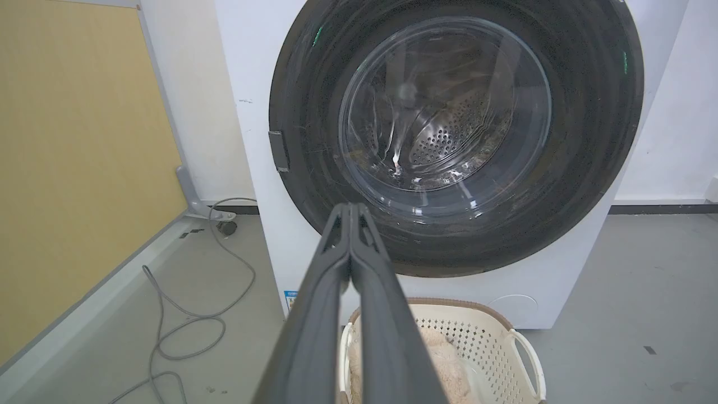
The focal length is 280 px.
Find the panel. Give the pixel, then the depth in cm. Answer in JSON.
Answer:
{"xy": [78, 157], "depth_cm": 68.0}

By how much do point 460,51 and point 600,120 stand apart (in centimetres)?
20.3

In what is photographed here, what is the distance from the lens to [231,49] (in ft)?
1.225

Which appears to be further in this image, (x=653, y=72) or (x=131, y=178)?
(x=131, y=178)

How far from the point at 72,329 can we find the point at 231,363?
0.472m

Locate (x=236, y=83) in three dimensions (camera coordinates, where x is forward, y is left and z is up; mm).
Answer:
(394, 171, 161)

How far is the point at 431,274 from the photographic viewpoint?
0.493m

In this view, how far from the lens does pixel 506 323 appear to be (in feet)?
1.581

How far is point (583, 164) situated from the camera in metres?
0.372

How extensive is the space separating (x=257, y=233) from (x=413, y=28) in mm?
907

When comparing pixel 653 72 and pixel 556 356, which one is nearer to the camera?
pixel 653 72

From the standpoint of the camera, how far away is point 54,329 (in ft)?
2.121

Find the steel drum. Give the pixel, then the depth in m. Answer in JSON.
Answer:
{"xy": [448, 134], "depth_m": 0.451}

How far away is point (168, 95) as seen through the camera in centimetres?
93.3

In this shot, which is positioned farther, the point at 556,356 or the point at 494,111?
the point at 556,356

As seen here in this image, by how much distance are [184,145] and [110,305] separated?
0.571 meters

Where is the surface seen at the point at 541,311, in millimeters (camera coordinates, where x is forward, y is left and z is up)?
(572, -400, -251)

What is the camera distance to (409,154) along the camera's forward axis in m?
0.474

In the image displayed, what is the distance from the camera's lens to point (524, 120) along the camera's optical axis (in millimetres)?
410
